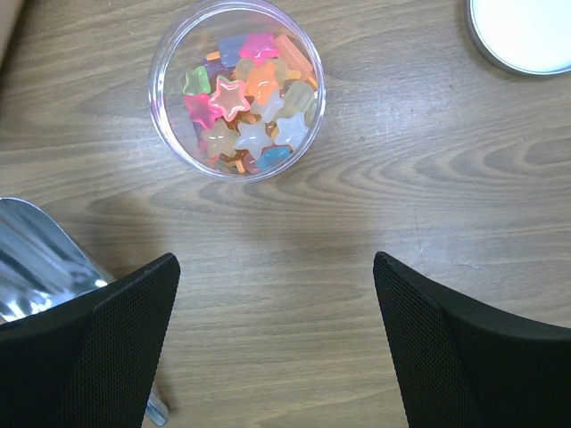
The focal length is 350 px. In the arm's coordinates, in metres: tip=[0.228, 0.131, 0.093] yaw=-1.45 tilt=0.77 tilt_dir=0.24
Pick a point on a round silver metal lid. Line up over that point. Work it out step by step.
Round silver metal lid: at (522, 36)
Going straight down, the gripper lands at: (292, 232)
Gap right in the picture: about 0.133 m
Gap up in the picture: about 0.115 m
Picture right, in the arm's axes = (cos(yaw), sin(yaw)) = (cos(-1.45), sin(-1.45)) = (0.121, -0.993)
Picture up, in the arm's axes = (-sin(yaw), cos(yaw)) = (0.993, 0.121)
Move = gap right * picture right + gap up * picture up = 0.133 * (0.121, -0.993) + 0.115 * (0.993, 0.121) = (0.130, -0.118) m
Goal = tip + move = (0.228, 0.131) + (0.130, -0.118) = (0.358, 0.013) m
Length of the move = sqrt(0.130^2 + (-0.118)^2) = 0.176 m
Lined up already (within 0.02 m)? 0.176 >= 0.02, so no
